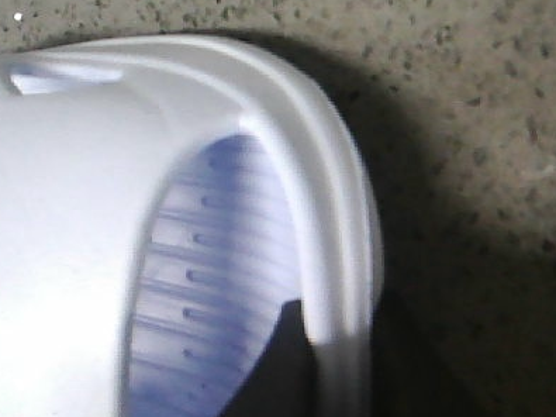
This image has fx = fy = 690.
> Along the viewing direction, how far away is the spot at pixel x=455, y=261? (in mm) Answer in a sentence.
Looking through the camera, the spot at pixel x=455, y=261 is about 130 mm away.
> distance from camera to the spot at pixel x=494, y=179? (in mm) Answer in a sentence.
Along the camera's viewing axis, the spot at pixel x=494, y=179 is 124 mm out.
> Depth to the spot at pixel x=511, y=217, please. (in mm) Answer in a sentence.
The spot at pixel x=511, y=217 sits 123 mm from the camera.
